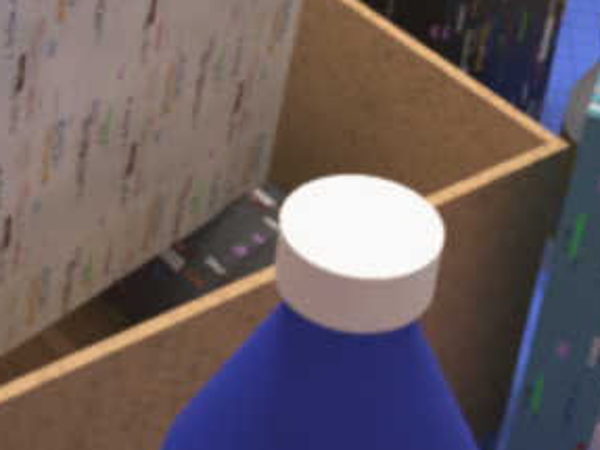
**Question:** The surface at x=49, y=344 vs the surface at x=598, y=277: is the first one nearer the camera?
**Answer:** nope

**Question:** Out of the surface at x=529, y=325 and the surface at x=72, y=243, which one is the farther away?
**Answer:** I'd go with the surface at x=529, y=325.

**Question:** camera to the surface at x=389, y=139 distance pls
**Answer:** Close to 568 mm.

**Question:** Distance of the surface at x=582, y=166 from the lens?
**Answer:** Approximately 462 mm.

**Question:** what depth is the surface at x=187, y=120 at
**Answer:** It's roughly 495 mm from the lens.

